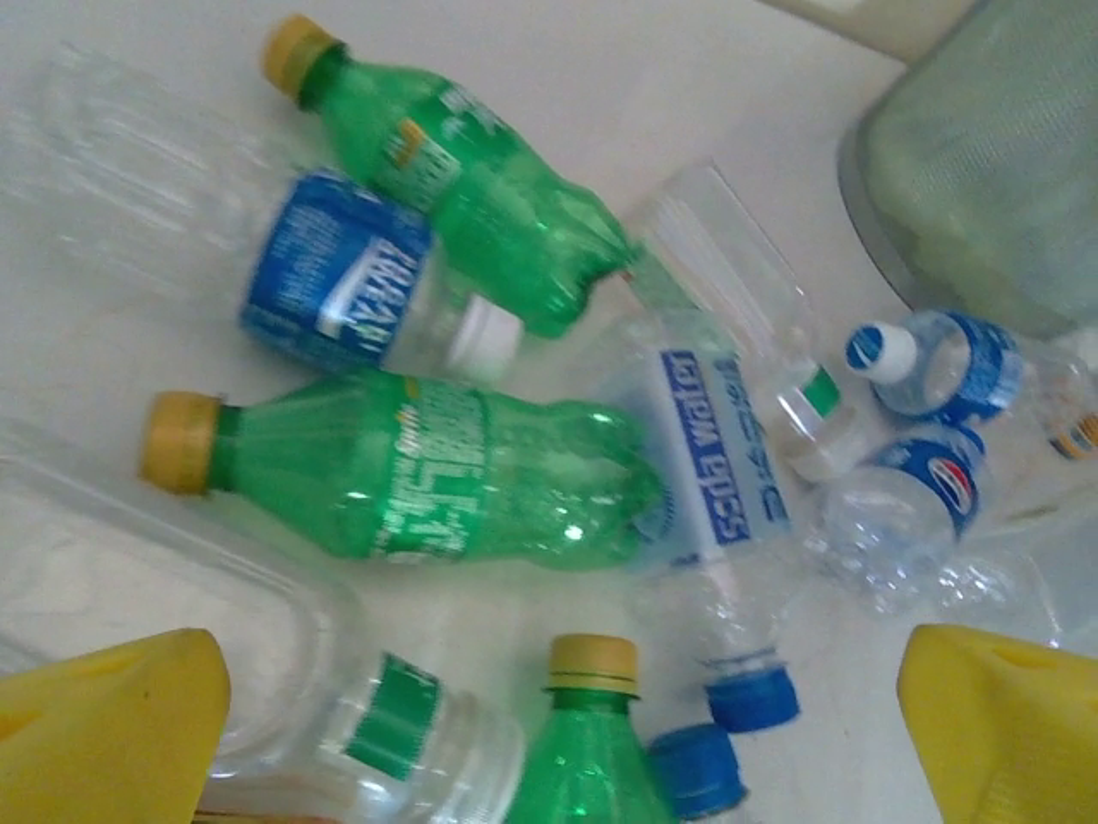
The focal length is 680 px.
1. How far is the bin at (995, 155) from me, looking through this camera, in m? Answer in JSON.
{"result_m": 0.381}
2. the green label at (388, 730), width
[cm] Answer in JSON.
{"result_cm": 1.8}
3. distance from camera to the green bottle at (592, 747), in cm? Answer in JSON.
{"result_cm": 20.5}
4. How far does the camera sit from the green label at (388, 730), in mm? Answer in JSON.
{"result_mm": 175}
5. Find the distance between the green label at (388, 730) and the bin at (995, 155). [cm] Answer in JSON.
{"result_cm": 42.8}
